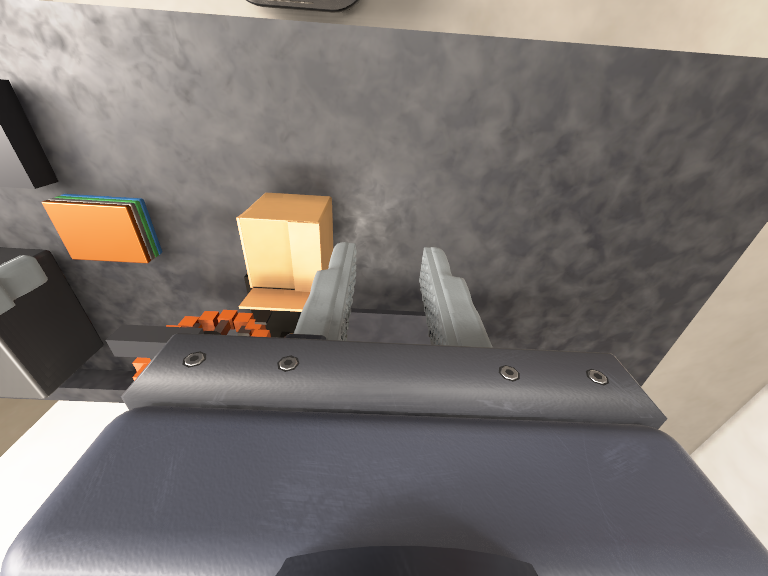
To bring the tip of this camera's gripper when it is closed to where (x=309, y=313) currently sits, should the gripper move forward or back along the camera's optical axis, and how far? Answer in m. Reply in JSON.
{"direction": "back", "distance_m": 0.057}

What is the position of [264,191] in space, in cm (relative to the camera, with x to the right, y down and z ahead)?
(-21.4, -17.3, 56.1)

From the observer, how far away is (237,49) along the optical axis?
1.477 ft

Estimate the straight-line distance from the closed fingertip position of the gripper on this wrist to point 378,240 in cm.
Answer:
45.6

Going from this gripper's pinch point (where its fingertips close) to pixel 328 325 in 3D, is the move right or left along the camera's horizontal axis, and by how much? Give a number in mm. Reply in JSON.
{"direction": "left", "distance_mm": 20}

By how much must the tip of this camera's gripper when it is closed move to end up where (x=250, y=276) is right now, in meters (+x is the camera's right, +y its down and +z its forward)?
(-0.218, -0.005, 0.342)

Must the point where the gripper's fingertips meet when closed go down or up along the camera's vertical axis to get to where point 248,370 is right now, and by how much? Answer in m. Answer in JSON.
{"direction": "down", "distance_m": 0.031}

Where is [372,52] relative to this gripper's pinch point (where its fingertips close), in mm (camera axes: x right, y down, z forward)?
(-19, -326, 288)

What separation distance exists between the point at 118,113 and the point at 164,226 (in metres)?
0.189

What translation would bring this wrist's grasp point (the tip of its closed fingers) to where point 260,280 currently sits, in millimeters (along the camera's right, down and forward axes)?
(-203, 1, 347)

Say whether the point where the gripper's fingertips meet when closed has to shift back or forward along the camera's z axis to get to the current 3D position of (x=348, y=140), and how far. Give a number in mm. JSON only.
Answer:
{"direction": "forward", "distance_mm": 352}

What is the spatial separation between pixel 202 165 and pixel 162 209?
125 millimetres

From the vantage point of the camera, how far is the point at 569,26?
3.583 feet

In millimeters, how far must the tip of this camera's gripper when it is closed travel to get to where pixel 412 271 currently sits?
490

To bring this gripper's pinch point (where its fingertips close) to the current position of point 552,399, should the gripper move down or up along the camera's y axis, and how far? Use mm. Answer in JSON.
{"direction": "down", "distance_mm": 37}

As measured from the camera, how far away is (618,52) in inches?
17.76

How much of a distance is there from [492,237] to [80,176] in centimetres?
74.9

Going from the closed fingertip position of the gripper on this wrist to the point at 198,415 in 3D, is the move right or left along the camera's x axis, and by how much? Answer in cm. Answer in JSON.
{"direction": "left", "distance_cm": 3.7}

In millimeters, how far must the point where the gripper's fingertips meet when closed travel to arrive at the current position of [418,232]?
454

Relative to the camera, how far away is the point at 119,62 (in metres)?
0.459
